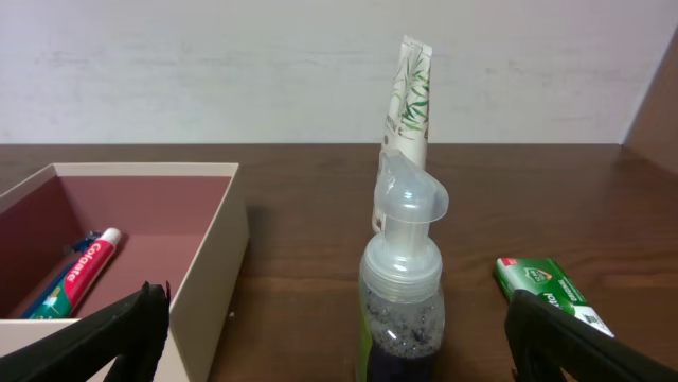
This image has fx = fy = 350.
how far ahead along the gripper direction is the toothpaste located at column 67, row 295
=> Ignoring sideways offset, the toothpaste located at column 67, row 295 is ahead of the fingertips along the gripper's axis by 6.1 in.
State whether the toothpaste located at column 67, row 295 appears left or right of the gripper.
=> The side of the gripper that the toothpaste located at column 67, row 295 is on is the left.
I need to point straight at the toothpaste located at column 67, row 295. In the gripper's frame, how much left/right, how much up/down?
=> The in-plane displacement from the gripper axis to the toothpaste located at column 67, row 295 amounts to 9.1 in to the left and 5.2 in down.
